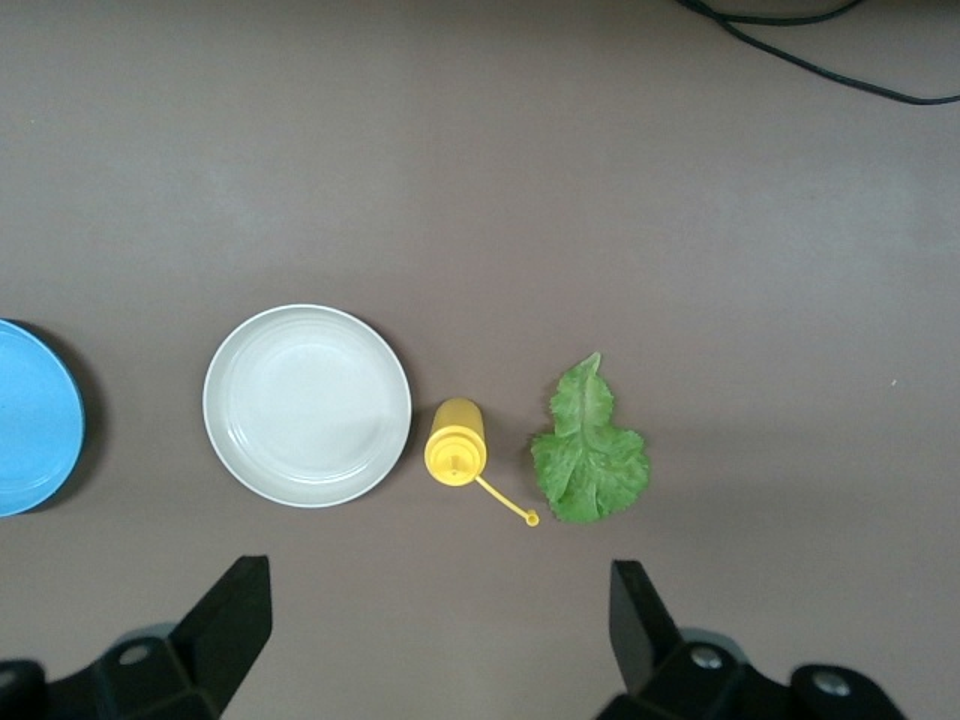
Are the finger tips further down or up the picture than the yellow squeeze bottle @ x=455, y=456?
down
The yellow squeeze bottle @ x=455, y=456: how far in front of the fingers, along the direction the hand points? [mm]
roughly 270 mm
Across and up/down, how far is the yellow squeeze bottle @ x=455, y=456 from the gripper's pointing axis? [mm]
8 mm left / 42 mm down
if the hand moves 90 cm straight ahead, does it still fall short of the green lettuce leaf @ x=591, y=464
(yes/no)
no
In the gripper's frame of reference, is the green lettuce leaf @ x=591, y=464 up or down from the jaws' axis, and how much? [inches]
3.6 in down
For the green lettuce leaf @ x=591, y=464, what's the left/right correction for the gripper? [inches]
4.8 in right
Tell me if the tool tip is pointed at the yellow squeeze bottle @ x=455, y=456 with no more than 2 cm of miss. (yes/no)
no
